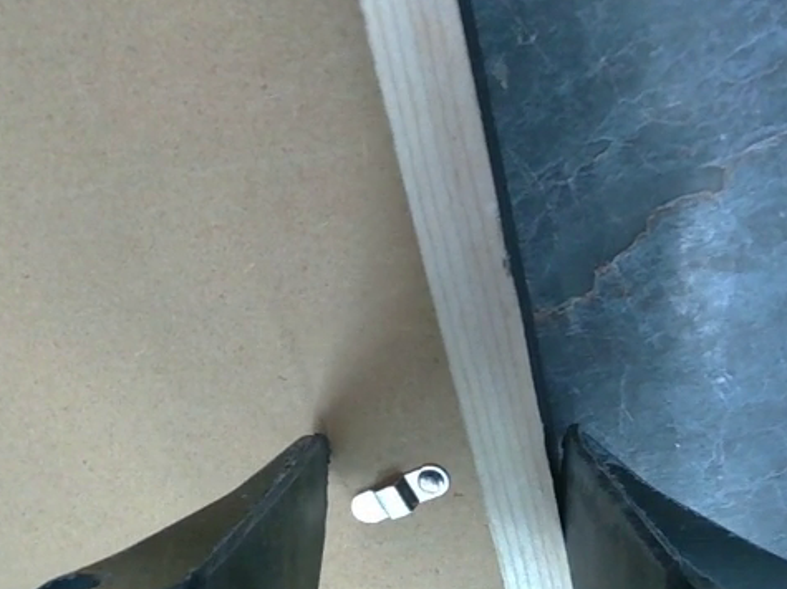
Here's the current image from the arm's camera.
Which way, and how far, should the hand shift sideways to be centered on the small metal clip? left 1.4 cm
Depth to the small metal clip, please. approximately 15.7 cm
